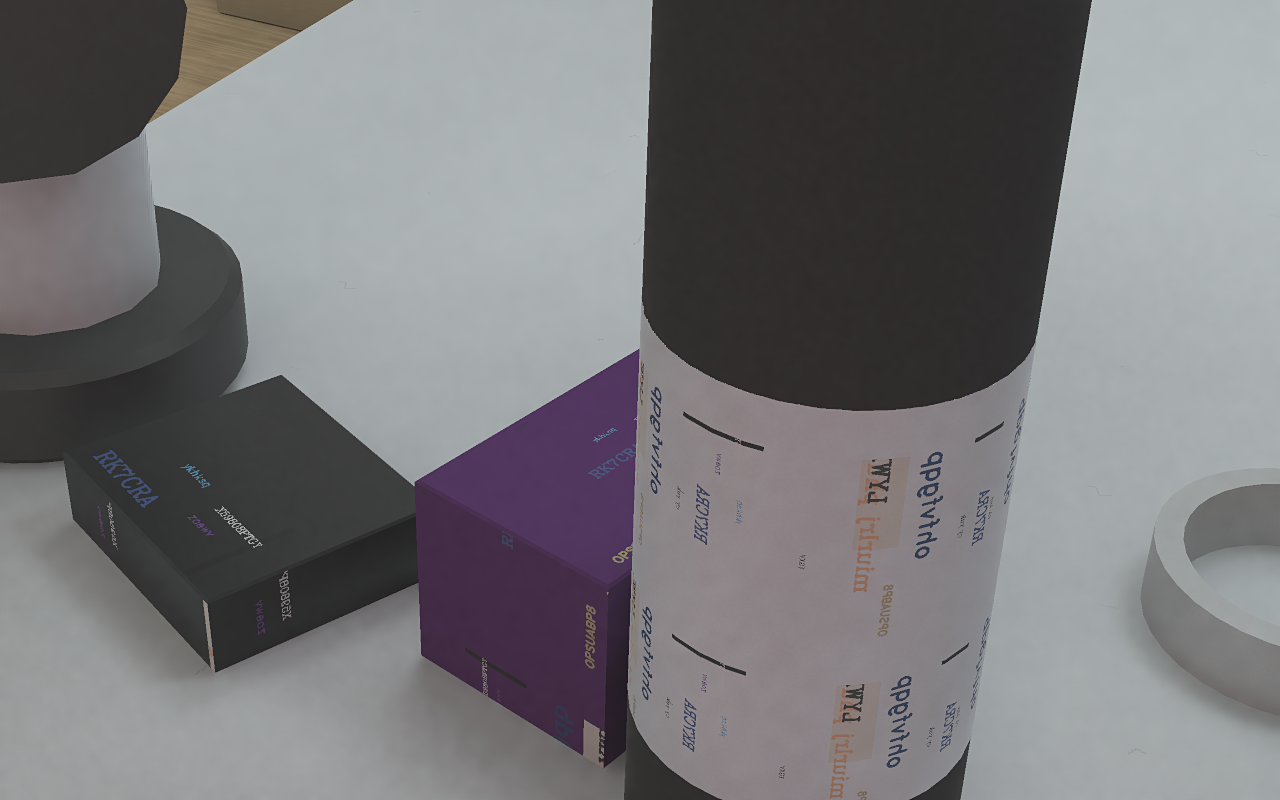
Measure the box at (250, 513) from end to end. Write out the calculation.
True span ≈ 8.4 cm
Endpoints: (121, 570), (378, 457)
Span in pixels = sqrt((378 - 121)^2 + (570 - 457)^2) = 281 px
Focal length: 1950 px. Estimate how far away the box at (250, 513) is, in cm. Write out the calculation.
Distance = focal length * true span / span in pixels = 1950 * 8.4 / 281 = 58.3 cm
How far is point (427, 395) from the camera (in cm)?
68.2
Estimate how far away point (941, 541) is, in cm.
42.3
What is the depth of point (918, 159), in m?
0.367
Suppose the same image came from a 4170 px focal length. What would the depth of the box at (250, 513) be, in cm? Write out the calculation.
Distance = focal length * true span / span in pixels = 4170 * 8.4 / 281 = 124.7 cm
